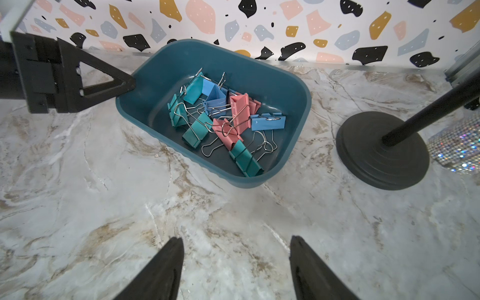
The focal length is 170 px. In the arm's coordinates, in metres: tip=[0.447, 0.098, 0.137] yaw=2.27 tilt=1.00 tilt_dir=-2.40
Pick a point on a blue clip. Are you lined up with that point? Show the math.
Blue clip: at (267, 121)
Going straight down, the gripper lands at: (243, 250)
Error right in the image ≈ 0.038 m
Error up in the image ≈ 0.157 m
Image right, in the arm's axes = (cos(yaw), sin(yaw)) = (cos(2.27), sin(2.27)) = (-0.644, 0.765)
Image up, in the arm's axes = (-sin(yaw), cos(yaw)) = (-0.765, -0.644)
Move = error right · image right + error up · image up = 0.038 · (-0.644, 0.765) + 0.157 · (-0.765, -0.644) = (-0.145, -0.072) m
Goal = tip + move = (0.447, 0.098) + (-0.145, -0.072) = (0.302, 0.026) m
Length of the move = √((-0.145)² + (-0.072)²) = 0.162 m
Lined up (within 0.02 m)? 0.162 ≥ 0.02, so no
